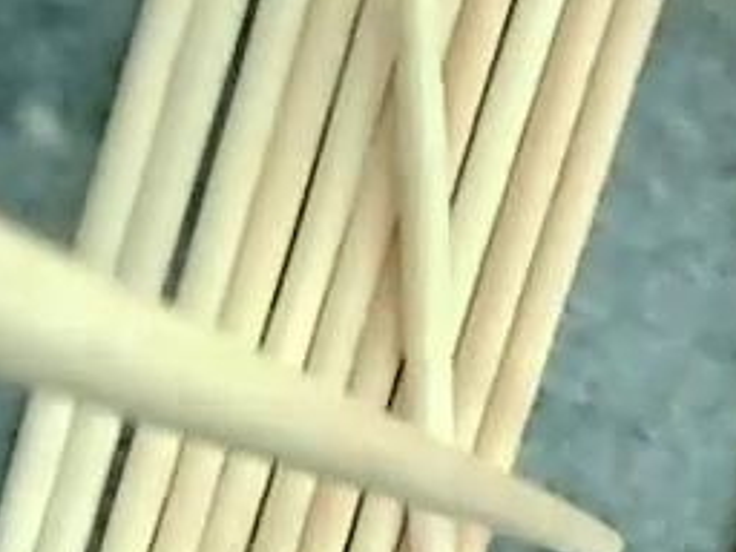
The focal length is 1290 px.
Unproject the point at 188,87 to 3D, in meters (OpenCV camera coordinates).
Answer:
(-0.022, -0.023, 0.160)

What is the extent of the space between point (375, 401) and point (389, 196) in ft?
0.09

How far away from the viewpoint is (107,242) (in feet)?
0.53

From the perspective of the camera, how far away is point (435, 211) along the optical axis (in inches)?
6.34

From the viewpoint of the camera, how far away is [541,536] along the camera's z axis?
0.16 m

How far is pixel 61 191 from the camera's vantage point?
0.16 metres

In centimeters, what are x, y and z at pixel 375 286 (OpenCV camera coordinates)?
(0.1, 0.1, 16.5)

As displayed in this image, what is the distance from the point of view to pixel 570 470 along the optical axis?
171 mm

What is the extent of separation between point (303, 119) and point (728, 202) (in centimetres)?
5.7

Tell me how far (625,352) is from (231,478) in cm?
5.4

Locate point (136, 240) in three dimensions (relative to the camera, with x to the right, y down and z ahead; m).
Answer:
(-0.028, -0.004, 0.161)

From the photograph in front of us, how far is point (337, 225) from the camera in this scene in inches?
6.43

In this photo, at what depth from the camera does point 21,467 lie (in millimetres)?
161

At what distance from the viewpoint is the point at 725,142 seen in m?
0.17

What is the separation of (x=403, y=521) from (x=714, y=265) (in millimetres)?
53

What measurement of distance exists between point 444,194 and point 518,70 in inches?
0.71

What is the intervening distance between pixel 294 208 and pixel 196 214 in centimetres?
1.2

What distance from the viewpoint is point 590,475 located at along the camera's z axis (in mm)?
171
